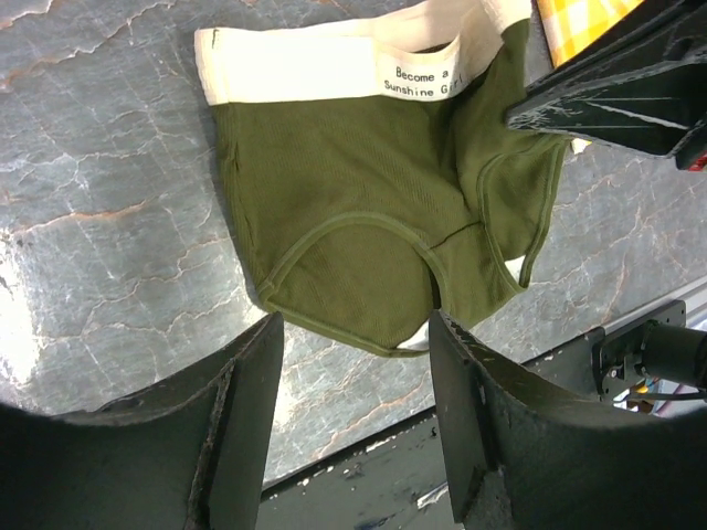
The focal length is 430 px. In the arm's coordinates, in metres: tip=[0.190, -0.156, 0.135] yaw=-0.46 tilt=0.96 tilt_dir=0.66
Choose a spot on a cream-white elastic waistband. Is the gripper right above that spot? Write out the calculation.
Cream-white elastic waistband: pixel (361, 57)
Where the gripper would land: (244, 288)
Gap right in the picture ≈ 0.074 m
Gap up in the picture ≈ 0.145 m
Picture right, in the arm's axes = (cos(yaw), sin(yaw)) = (cos(-0.46), sin(-0.46)) = (0.896, -0.444)
Picture up, in the arm's axes = (-sin(yaw), cos(yaw)) = (0.444, 0.896)
Move = gap right · picture right + gap up · picture up = 0.074 · (0.896, -0.444) + 0.145 · (0.444, 0.896) = (0.131, 0.097) m
Target = tip + move = (0.190, -0.156) + (0.131, 0.097) = (0.321, -0.059) m
Distance to move = √(0.131² + 0.097²) = 0.163 m
Lined up (within 0.02 m)? 0.163 ≥ 0.02, so no
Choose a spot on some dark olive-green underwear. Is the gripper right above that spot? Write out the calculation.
Dark olive-green underwear: pixel (389, 203)
Where the gripper would land: (244, 288)
Gap right in the picture ≈ 0.102 m
Gap up in the picture ≈ 0.054 m
Picture right, in the arm's axes = (cos(yaw), sin(yaw)) = (cos(-0.46), sin(-0.46)) = (0.896, -0.444)
Picture up, in the arm's axes = (-sin(yaw), cos(yaw)) = (0.444, 0.896)
Move = gap right · picture right + gap up · picture up = 0.102 · (0.896, -0.444) + 0.054 · (0.444, 0.896) = (0.115, 0.003) m
Target = tip + move = (0.190, -0.156) + (0.115, 0.003) = (0.305, -0.153) m
Distance to move = √(0.115² + 0.003²) = 0.115 m
Lined up (within 0.02 m)? 0.115 ≥ 0.02, so no
